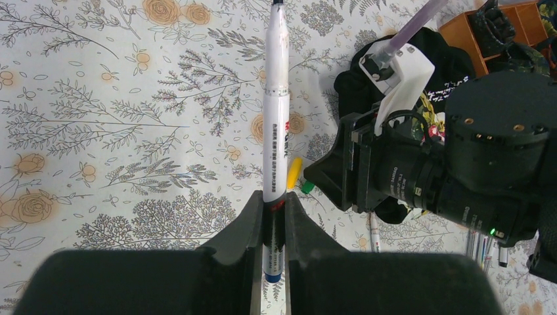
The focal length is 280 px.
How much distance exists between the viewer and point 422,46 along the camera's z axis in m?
0.413

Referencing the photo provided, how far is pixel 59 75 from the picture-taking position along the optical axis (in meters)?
0.271

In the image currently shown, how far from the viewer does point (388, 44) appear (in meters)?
0.223

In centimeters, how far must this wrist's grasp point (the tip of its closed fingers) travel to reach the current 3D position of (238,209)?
18.1

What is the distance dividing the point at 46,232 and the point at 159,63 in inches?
7.79

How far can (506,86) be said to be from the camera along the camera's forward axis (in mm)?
163

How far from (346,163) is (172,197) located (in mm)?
181

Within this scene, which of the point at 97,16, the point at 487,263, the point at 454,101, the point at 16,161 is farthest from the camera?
the point at 487,263

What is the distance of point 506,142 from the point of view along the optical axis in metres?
0.149

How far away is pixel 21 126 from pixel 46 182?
0.182ft

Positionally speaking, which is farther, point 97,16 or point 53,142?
point 97,16

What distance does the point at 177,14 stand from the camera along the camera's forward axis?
0.328 metres

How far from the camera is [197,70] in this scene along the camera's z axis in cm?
32.7

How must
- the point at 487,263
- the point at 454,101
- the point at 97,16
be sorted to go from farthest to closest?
the point at 487,263 → the point at 97,16 → the point at 454,101

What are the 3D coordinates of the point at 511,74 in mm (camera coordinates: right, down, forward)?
(138, -51, 166)

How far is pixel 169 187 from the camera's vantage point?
295mm

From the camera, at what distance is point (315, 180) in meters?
0.332

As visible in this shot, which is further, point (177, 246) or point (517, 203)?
point (177, 246)

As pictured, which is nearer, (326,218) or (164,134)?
(164,134)

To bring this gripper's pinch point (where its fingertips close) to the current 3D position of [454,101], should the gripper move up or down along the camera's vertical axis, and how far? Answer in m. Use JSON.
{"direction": "up", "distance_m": 0.055}

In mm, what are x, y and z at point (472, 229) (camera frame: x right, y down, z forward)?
(144, 52, 209)

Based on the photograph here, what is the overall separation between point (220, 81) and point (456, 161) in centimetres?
25.9

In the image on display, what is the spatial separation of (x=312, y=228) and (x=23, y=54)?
327 mm

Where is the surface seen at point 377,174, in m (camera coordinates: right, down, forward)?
(0.088, 0.013, 0.254)

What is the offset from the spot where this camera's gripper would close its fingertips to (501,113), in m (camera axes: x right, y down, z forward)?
(0.125, -0.045, 0.005)

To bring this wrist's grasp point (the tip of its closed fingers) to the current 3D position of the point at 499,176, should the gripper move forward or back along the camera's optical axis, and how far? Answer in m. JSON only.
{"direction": "forward", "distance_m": 0.018}

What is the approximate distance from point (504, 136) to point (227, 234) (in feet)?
0.496
